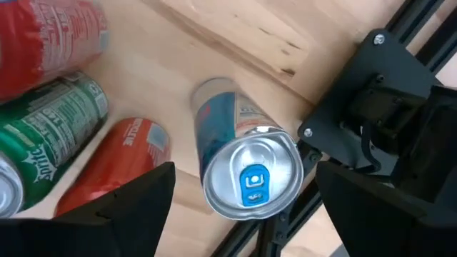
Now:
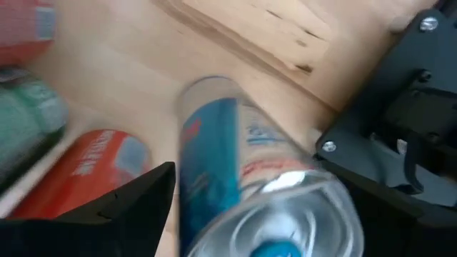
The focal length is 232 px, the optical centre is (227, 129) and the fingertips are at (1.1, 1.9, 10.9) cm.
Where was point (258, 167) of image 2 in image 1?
[245, 124]
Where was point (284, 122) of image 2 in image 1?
[273, 114]
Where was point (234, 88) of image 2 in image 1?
[234, 85]
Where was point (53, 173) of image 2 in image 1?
[107, 144]
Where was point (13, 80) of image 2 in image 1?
[78, 79]
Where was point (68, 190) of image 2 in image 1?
[120, 154]
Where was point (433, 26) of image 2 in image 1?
[381, 41]
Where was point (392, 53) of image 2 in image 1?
[353, 60]
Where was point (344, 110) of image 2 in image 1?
[319, 103]
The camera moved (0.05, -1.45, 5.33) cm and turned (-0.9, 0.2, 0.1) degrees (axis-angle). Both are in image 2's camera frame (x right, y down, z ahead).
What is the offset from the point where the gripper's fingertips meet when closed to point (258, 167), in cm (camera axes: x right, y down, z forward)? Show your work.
Same point in image 1: (245, 124)
Lens distortion: small
With the camera's turn undone = (245, 124) rotated by (0.9, -0.2, -0.1) degrees = (244, 120)
Disparity in y = 120 - 167 = -47 px
Pixels from centre = 120 - 129 = -9 px
Depth = (focal length * move down - pixels from centre * move ahead) / disparity = (232 * (-1.45) - (-9) * 5.33) / (-47) = (-336.4 - (-47.97)) / (-47) = -288.43 / (-47) = 6.1 cm
Right of the camera = (x - centre x) * depth / focal length = (258 - 227) * 6.1 / 232 = 0.8 cm
Down from the camera = (y - centre y) * depth / focal length = (167 - 129) * 6.1 / 232 = 1.0 cm
From the fingertips = (right, down, depth) - fingertips = (0.8, 1.0, 6.1) - (1.1, 1.9, 10.9) = (-0.3, -0.9, -4.8) cm
Between the fingers? no
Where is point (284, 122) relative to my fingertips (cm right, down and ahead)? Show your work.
Same point in image 1: (273, 114)
Lens distortion: small
With the camera's turn undone = (273, 114) rotated by (0.9, -0.2, -0.1) degrees = (272, 110)
Disparity in x = 272 - 284 = -12 px
Pixels from centre = 272 - 227 = 45 px
Depth = (focal length * move right - pixels from centre * move ahead) / disparity = (232 * 0.05 - 45 * 5.33) / (-12) = (11.6 - 239.85) / (-12) = -228.25 / (-12) = 19.0 cm
Right of the camera = (x - centre x) * depth / focal length = (284 - 227) * 19.0 / 232 = 4.7 cm
Down from the camera = (y - centre y) * depth / focal length = (122 - 129) * 19.0 / 232 = -0.6 cm
From the fingertips = (right, down, depth) - fingertips = (4.7, -0.6, 19.0) - (1.1, 1.9, 10.9) = (3.6, -2.5, 8.1) cm
Between the fingers? no
